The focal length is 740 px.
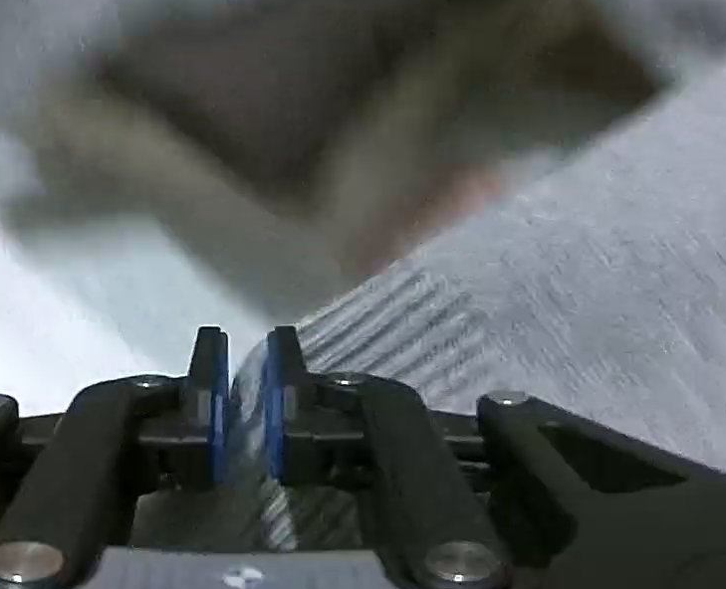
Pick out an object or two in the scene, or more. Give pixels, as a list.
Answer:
- coarser ribbed hem (387, 335)
- grey sweater (676, 276)

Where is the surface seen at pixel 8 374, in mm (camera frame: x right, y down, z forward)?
(-133, 34, 261)

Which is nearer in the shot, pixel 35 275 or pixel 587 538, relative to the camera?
pixel 587 538

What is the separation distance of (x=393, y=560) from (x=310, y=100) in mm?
172

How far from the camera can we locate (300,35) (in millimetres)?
216

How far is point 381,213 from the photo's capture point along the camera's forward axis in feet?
0.931

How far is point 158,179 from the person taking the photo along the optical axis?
0.318 metres

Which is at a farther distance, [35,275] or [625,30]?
[35,275]

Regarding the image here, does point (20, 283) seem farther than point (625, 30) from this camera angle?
Yes

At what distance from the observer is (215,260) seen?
28.4 cm

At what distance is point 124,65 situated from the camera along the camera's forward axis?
9.05 inches

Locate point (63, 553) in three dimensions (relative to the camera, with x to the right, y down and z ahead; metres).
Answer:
(-0.027, 0.025, 0.062)

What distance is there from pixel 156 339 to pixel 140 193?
8.7 cm

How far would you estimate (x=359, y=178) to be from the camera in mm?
276

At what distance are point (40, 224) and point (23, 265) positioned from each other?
1.02 inches

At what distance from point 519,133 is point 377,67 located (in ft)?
0.312

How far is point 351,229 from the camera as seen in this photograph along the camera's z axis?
0.923ft

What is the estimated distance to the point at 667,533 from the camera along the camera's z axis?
6.8cm
